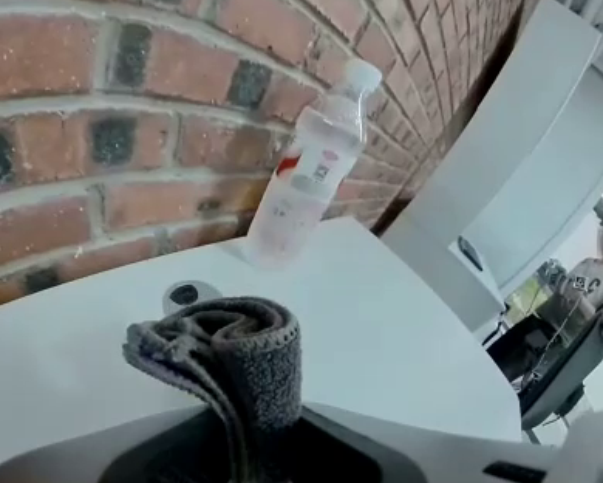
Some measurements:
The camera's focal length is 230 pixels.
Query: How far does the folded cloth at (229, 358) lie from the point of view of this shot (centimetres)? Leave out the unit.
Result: 6.4
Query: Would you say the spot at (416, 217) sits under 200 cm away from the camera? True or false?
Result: True
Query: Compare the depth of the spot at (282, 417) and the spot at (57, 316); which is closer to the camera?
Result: spot at (282, 417)
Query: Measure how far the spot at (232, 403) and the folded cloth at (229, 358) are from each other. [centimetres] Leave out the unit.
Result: 2.0
